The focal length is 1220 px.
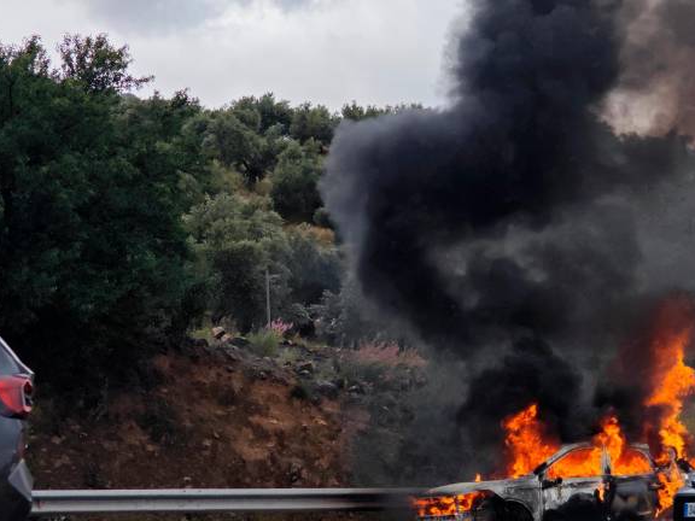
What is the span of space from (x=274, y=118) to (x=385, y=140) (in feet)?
160

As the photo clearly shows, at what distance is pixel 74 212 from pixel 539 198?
7677mm

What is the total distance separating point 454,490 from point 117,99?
1042 centimetres

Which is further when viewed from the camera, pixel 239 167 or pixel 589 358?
pixel 239 167

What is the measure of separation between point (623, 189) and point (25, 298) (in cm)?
982

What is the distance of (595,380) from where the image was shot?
61.1 feet

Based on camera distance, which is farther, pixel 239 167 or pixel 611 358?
pixel 239 167

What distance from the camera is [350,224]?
21.4 metres

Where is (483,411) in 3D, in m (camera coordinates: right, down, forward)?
(2.07, 2.31, 18.59)

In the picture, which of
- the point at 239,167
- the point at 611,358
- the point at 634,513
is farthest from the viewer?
the point at 239,167

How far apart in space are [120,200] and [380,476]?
6.14m

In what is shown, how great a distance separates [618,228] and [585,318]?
5.41 feet

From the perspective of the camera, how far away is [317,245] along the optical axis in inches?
1548

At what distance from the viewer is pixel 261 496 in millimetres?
13596

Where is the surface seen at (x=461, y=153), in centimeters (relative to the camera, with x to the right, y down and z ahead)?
(195, -183, 2084)

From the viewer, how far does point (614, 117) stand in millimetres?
21018

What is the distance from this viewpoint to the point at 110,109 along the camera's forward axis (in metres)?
21.0

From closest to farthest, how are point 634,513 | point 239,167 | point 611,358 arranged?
point 634,513 < point 611,358 < point 239,167

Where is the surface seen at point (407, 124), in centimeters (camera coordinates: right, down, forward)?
(104, -237, 2124)

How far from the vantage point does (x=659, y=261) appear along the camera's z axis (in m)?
20.1

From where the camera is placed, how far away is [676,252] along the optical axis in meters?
19.9

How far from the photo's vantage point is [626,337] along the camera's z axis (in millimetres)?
19379

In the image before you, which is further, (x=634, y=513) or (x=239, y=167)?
(x=239, y=167)
